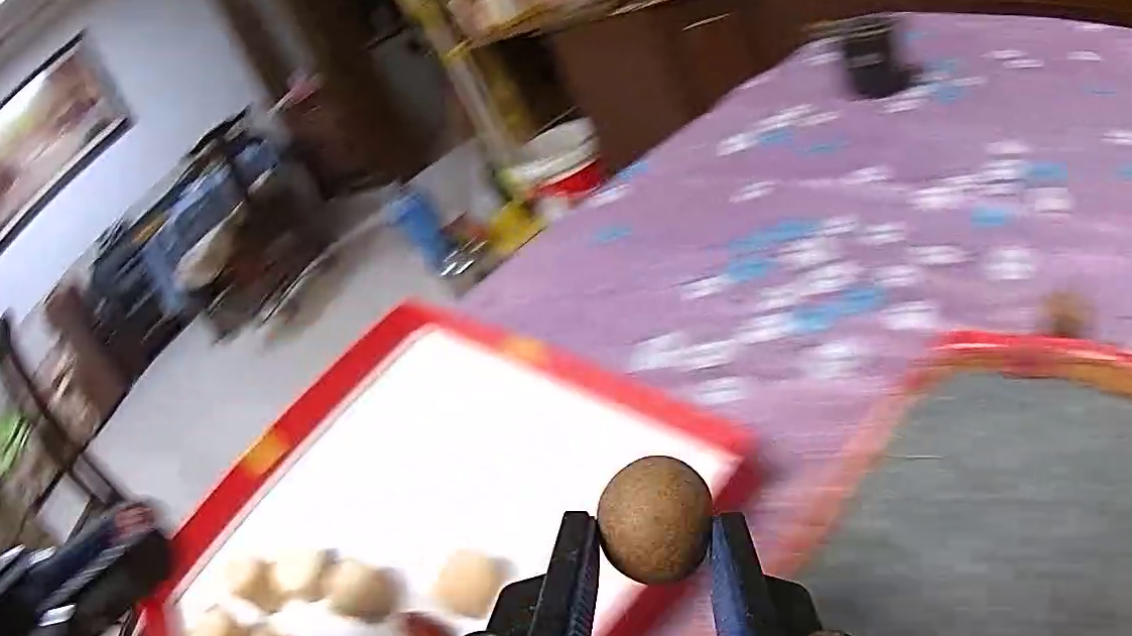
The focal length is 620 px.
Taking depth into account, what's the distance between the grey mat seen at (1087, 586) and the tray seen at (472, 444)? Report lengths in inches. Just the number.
10.5
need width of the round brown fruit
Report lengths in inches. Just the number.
0.9
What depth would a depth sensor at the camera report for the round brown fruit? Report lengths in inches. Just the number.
4.4
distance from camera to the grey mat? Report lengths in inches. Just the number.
6.0
